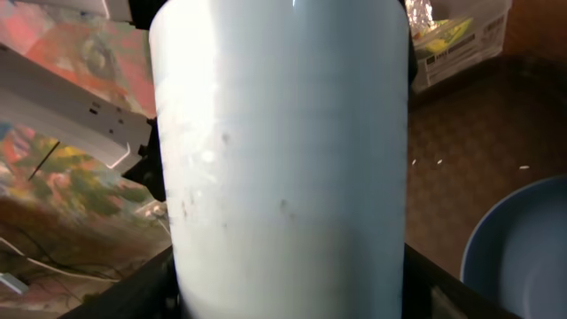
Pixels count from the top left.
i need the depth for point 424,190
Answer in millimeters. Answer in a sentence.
From the viewpoint of this photo, point 424,190 is 317 mm away.
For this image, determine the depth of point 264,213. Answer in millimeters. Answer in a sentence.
Relative to the camera, point 264,213 sits at a depth of 59 mm.
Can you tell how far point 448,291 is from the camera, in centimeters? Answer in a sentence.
The camera sees point 448,291 at a depth of 6.1 cm.
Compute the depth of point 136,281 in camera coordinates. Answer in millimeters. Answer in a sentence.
In camera coordinates, point 136,281 has a depth of 66 mm.
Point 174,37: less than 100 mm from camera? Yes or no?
Yes
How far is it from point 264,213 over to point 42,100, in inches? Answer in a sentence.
Going straight from point 264,213 to point 42,100 covers 12.9 in.
